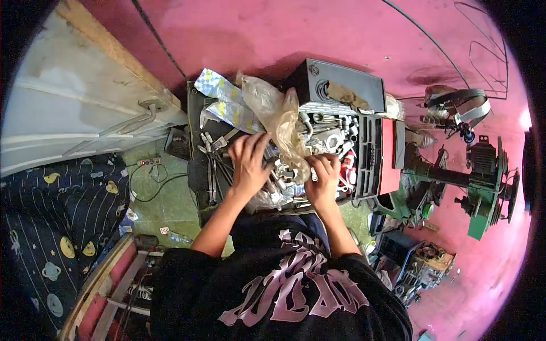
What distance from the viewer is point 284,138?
40.1 centimetres

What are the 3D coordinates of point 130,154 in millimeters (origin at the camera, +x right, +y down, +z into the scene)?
(-1113, -138, 1096)

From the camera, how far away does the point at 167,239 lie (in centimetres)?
121.7

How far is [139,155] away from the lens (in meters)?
1.154

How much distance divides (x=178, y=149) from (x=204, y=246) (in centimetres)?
75.1

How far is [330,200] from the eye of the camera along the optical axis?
0.381m

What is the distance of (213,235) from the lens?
386mm

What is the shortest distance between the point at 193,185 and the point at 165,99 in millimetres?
301

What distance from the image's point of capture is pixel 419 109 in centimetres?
117.2

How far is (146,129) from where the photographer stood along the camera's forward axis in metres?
0.755

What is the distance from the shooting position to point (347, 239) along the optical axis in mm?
380

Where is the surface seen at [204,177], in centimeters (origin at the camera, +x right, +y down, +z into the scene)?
(-21.3, 2.1, 56.3)

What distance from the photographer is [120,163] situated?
40.62 inches

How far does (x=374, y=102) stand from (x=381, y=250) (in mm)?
2146

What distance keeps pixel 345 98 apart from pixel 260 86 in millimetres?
242

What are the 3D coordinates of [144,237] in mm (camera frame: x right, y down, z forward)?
(-1076, 573, 1160)
